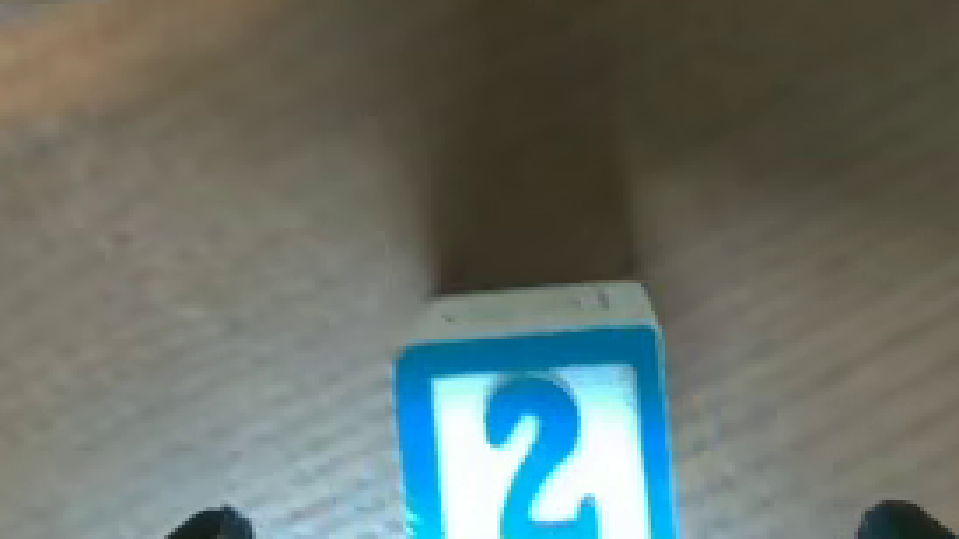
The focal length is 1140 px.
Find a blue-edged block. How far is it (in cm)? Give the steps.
Position in the image: (533, 407)
Endpoints: (399, 453), (667, 431)
Span in pixels = √((667 - 399)² + (453 - 431)²) = 269 px
Actual span ≈ 2.9 cm
Distance = focal length · actual span / span in pixels = 1140 · 2.9 / 269 = 12.3 cm
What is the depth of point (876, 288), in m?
0.15
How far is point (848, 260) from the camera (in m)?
0.15
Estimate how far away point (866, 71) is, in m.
0.15
